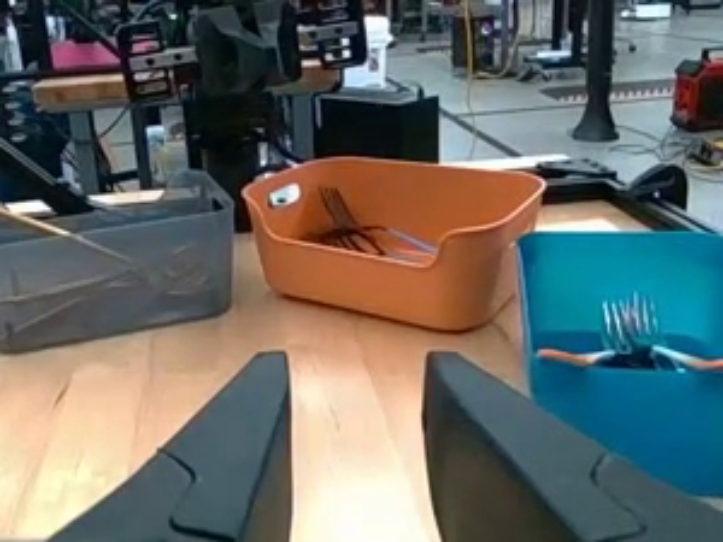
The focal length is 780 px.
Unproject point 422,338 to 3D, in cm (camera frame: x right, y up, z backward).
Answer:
(3.9, -4.5, -52.9)

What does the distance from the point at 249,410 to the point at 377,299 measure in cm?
46.0

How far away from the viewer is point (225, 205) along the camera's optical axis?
0.55m

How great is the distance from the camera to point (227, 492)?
6.6cm

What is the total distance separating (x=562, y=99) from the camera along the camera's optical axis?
15.999ft

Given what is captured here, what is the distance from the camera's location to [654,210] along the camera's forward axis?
0.71 meters

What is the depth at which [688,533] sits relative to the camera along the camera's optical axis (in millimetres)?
63

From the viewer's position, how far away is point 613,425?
0.36m

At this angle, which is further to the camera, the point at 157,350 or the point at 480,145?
the point at 480,145

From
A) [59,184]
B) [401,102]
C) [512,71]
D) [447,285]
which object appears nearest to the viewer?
[447,285]

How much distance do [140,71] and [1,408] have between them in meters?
0.25

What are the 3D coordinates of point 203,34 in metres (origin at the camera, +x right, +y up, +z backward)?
(-0.111, 0.166, -0.543)

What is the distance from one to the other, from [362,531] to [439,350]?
0.18 metres

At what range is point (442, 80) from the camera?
15.440 feet

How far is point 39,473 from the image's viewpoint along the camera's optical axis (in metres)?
0.39

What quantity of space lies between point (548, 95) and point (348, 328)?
4682 mm

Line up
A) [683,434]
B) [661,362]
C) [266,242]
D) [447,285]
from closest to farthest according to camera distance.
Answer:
[683,434] → [661,362] → [447,285] → [266,242]

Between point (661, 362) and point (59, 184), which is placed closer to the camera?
point (661, 362)

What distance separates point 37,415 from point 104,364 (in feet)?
0.22

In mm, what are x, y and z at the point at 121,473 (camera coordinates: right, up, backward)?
(-124, -105, -394)

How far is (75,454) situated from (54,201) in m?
0.37

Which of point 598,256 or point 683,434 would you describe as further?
point 598,256

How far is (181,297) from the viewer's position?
0.54 metres
